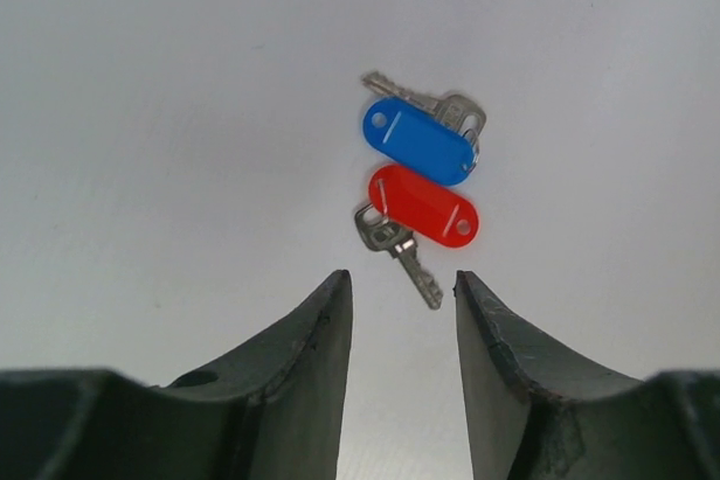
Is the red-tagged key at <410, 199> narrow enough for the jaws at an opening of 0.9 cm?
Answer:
no
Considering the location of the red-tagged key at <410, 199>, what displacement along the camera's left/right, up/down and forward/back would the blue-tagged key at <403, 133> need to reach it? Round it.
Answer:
right by 0 cm; down by 3 cm; forward by 0 cm
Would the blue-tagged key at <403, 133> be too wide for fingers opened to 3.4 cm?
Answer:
no
